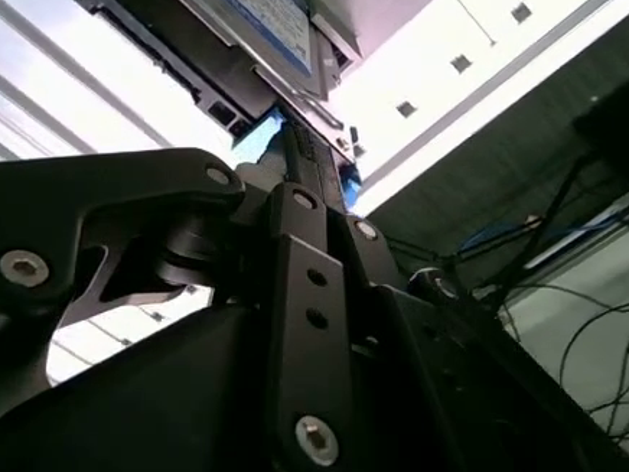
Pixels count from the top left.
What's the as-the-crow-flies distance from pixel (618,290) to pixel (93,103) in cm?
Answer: roughly 131.3 cm
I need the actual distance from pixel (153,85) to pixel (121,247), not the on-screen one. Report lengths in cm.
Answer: Close to 25.2 cm.
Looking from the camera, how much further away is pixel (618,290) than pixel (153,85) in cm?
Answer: Pixel (618,290) is 102.0 cm farther back.
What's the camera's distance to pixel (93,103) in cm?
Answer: Around 32.9 cm.
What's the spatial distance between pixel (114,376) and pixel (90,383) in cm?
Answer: I'd say 0.3 cm.
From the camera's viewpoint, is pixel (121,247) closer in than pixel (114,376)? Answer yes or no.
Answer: No.
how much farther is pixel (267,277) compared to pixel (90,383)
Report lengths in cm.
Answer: My estimate is 3.1 cm.
